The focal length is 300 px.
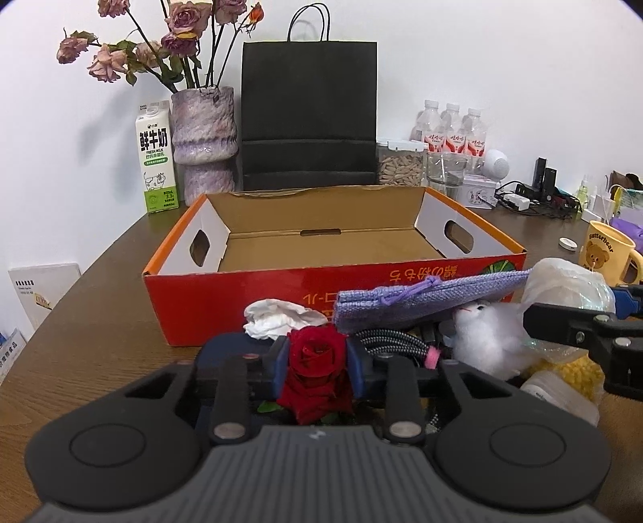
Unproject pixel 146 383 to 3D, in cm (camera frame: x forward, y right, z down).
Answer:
(7.6, -5.3, 3.5)

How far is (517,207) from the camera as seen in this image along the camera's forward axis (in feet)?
1.973

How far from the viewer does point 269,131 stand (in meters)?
0.514

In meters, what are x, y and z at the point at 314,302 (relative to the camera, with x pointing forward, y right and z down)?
(0.221, -0.003, 0.024)

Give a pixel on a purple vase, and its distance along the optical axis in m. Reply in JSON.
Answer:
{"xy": [202, 133], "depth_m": 0.484}

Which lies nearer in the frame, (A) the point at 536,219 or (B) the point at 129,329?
(B) the point at 129,329

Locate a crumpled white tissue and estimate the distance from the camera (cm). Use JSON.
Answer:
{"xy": [277, 317], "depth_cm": 19.2}

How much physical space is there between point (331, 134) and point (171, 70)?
350 mm

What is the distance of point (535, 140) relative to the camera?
65.5cm

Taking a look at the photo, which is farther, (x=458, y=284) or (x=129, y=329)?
(x=129, y=329)

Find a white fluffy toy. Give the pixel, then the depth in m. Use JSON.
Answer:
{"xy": [486, 334], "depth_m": 0.160}

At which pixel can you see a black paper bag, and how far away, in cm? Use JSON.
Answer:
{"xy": [309, 117], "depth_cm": 50.8}

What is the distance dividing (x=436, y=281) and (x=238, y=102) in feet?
1.898

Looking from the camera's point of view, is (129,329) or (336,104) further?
(336,104)

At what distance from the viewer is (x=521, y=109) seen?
2.001 ft

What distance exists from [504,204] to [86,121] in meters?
1.074

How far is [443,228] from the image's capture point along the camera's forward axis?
382 mm

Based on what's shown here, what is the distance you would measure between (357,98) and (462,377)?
21.21 inches

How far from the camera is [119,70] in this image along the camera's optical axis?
340 millimetres

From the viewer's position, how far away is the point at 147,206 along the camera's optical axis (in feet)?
1.825

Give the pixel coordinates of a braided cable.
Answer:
(392, 343)

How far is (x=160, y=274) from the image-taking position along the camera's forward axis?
21.2 cm

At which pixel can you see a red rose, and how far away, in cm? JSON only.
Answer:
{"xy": [316, 366], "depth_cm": 14.5}
